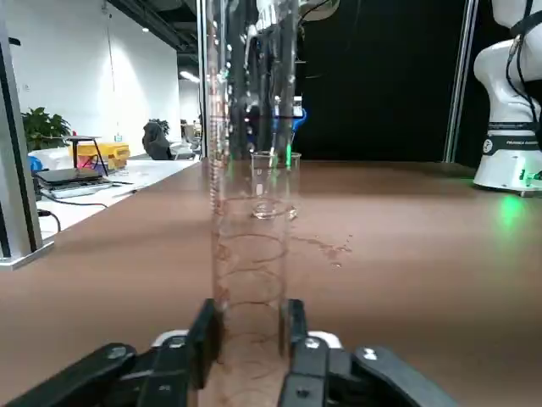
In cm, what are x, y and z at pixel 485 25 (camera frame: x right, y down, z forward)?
(86.6, -74.0, 132.3)

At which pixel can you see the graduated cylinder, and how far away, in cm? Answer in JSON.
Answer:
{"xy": [250, 255], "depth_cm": 12.7}

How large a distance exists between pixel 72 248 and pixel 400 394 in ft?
1.626

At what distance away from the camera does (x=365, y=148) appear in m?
1.532

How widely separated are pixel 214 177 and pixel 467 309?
1.053ft

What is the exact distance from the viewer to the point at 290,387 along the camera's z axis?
79 mm

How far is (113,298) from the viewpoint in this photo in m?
0.339

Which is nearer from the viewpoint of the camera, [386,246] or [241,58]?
[241,58]

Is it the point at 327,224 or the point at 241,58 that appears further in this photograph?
the point at 327,224

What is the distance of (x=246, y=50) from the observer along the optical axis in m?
0.111

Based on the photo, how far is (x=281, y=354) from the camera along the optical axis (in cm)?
13.8

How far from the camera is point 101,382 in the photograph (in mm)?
93

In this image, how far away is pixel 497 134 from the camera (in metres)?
0.877

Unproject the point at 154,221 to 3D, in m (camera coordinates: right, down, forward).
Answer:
(-0.213, 0.024, 0.592)

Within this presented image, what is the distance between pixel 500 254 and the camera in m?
0.465

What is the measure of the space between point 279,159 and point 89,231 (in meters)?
0.517

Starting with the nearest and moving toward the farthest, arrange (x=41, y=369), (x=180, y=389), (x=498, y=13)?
(x=180, y=389) < (x=41, y=369) < (x=498, y=13)

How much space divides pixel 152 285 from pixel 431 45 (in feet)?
5.128
